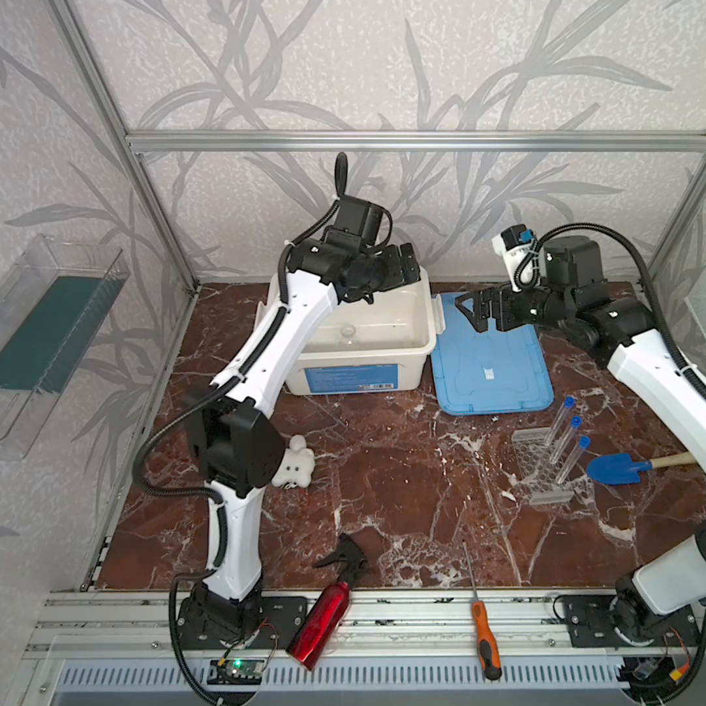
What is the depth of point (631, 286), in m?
1.24
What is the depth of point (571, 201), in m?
1.11
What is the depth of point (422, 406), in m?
1.01
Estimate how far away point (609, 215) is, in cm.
114.6
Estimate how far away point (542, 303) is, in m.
0.67
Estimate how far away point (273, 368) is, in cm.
53.6
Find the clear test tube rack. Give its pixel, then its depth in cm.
(536, 472), 91.2 cm
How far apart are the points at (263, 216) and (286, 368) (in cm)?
67.6
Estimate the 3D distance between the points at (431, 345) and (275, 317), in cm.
40.1
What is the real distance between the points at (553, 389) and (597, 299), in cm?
45.3
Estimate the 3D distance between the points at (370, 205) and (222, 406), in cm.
32.8
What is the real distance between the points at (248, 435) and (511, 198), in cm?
83.8
